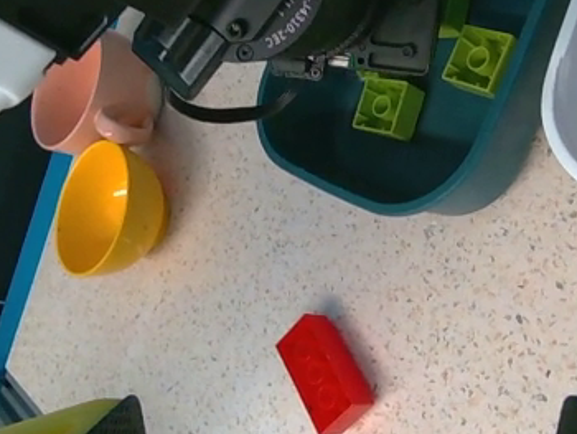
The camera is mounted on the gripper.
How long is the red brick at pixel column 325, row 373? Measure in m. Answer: 0.067 metres
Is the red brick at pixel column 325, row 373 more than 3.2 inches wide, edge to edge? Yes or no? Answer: no
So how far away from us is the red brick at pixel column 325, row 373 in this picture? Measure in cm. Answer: 36.8 centimetres
